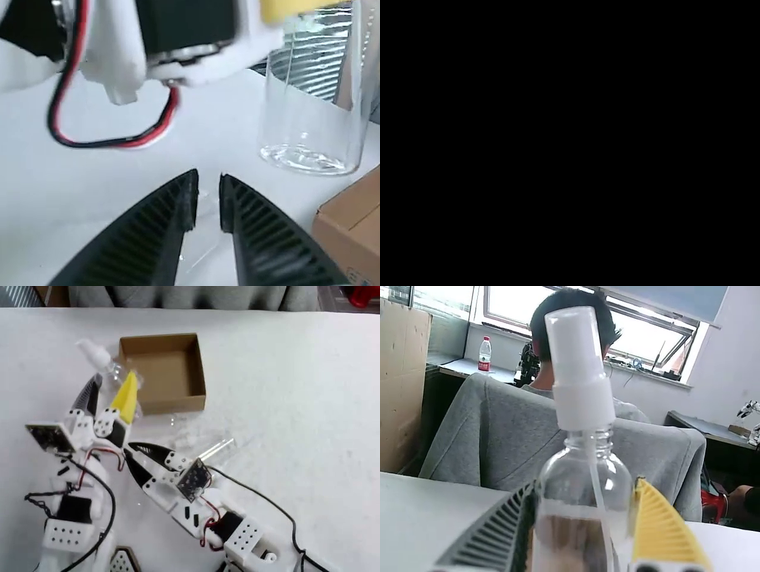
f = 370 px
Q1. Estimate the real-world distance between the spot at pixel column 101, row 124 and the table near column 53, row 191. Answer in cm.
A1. around 16.2 centimeters

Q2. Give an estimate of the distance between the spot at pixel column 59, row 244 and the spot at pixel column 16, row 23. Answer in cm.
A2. around 26.2 centimeters

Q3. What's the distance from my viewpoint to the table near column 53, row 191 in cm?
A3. around 38.9 centimeters

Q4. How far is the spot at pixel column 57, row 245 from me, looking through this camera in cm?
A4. around 31.9 centimeters

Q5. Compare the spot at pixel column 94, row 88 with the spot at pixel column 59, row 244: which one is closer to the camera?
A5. the spot at pixel column 59, row 244

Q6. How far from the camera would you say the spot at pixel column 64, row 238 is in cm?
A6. around 32.7 centimeters

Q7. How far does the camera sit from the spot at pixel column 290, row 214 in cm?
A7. around 35.4 centimeters

